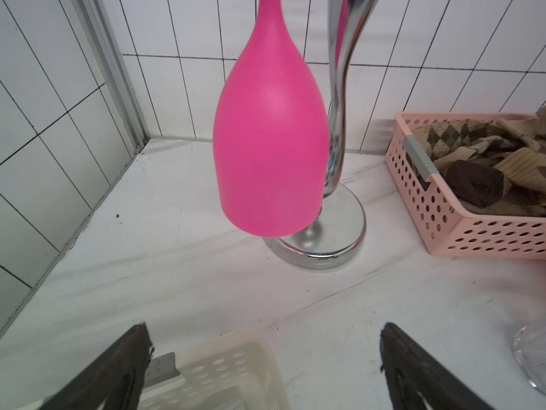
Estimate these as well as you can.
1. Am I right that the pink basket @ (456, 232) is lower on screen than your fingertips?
no
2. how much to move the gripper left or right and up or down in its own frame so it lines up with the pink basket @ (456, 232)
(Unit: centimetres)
right by 22.3 cm and down by 6.2 cm
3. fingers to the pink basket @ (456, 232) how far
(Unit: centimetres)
roughly 28.0 cm
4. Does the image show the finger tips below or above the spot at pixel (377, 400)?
above
